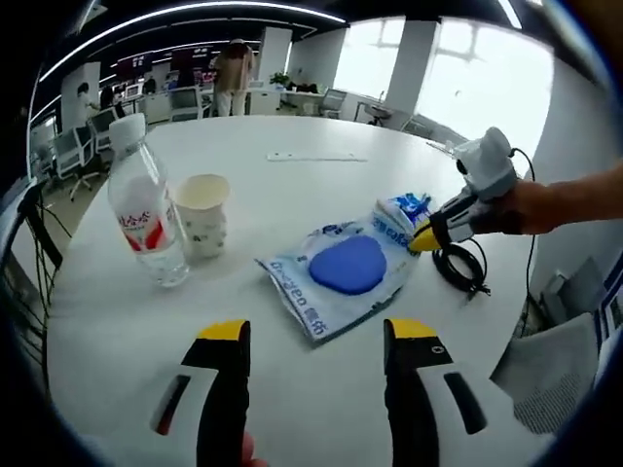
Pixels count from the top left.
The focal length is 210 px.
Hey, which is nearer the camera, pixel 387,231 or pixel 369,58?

pixel 387,231

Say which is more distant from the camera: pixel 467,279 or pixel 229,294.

pixel 467,279

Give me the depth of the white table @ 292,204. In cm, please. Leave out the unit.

32.9

